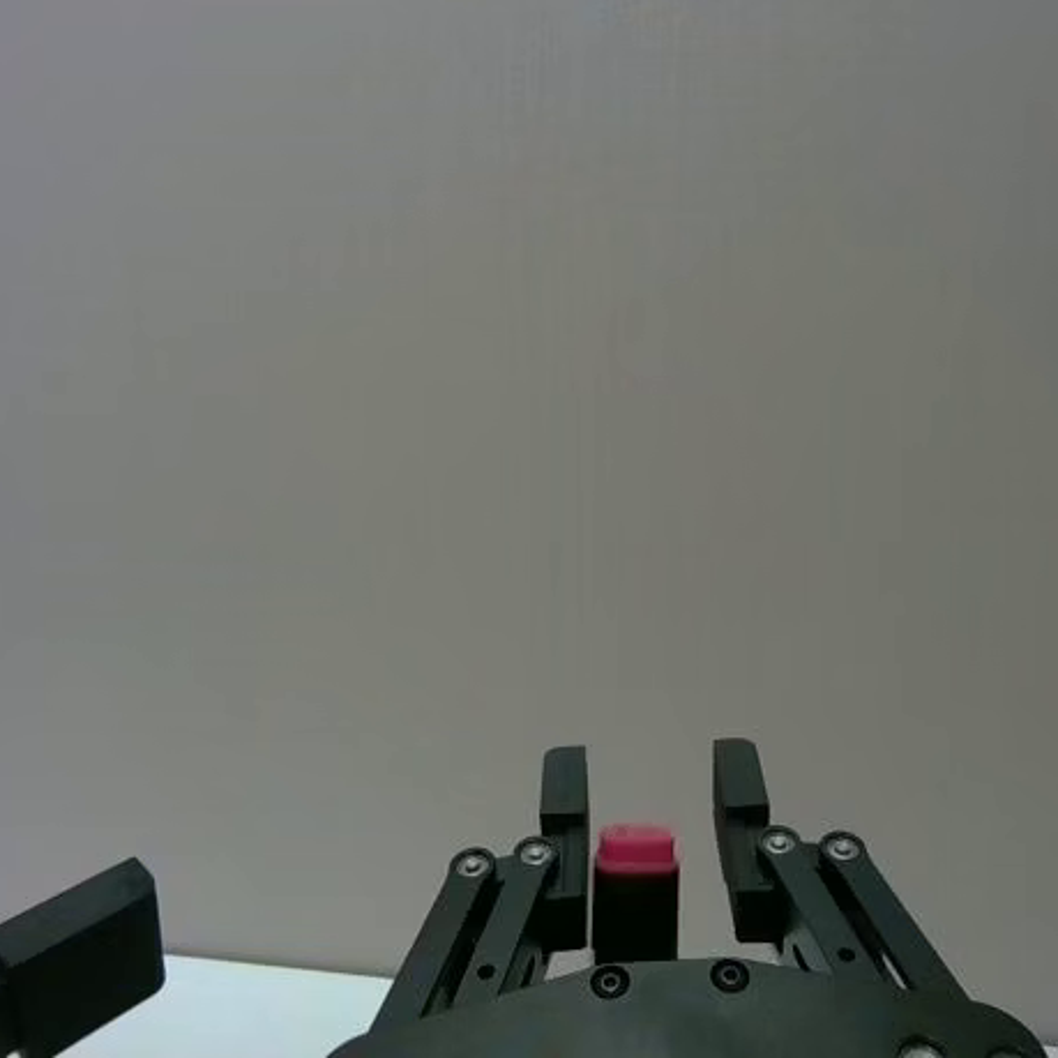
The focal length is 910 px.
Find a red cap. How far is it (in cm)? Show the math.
Location: (630, 849)
Endpoints: (598, 849), (674, 849)
Size in pixels = 674 − 598 = 76 px
Actual size ≈ 1.2 cm
Distance = focal length × actual size / size in pixels = 910 × 1.2 / 76 = 14.4 cm
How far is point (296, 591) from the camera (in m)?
0.329
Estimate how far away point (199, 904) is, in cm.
36.7
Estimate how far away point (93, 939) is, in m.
0.114
